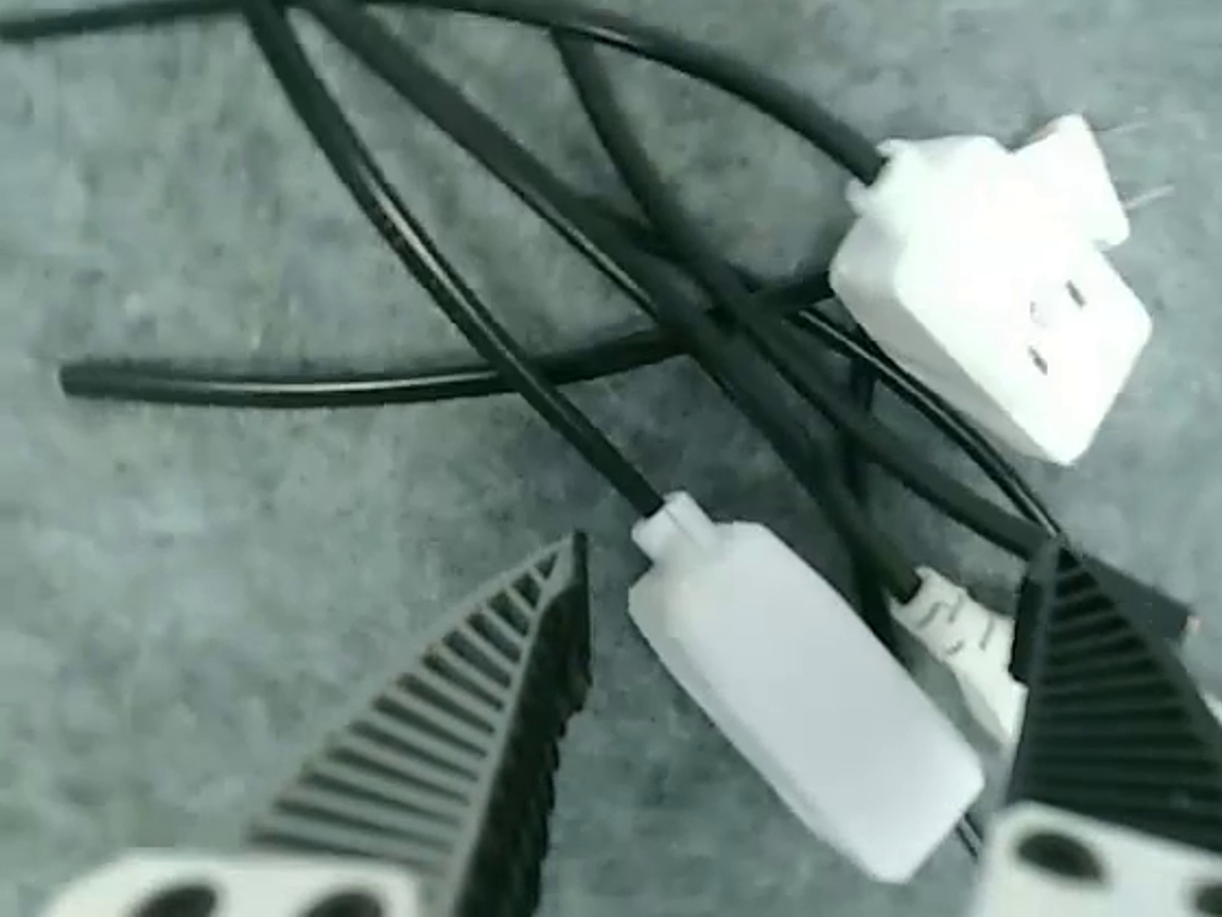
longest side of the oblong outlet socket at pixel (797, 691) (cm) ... 5.4
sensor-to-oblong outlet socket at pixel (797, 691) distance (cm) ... 12.3
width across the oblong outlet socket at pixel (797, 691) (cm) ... 2.3
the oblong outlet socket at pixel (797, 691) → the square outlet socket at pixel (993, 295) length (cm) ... 6.0
